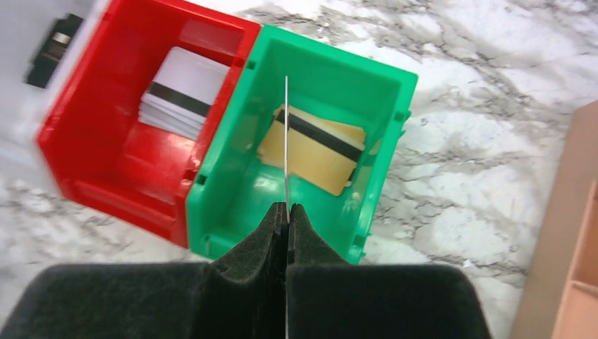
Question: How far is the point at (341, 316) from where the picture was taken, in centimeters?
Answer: about 3.0 centimeters

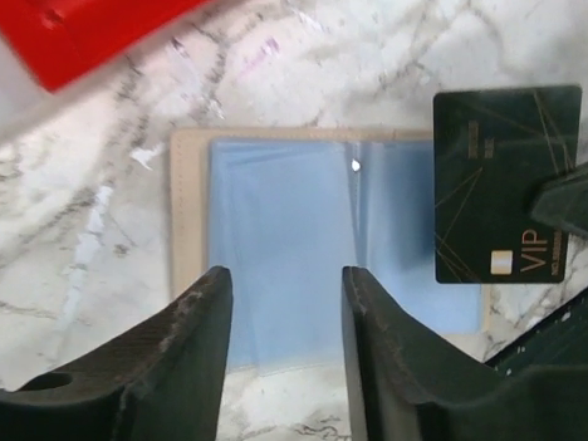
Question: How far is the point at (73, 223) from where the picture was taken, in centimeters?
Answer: about 21.2 centimeters

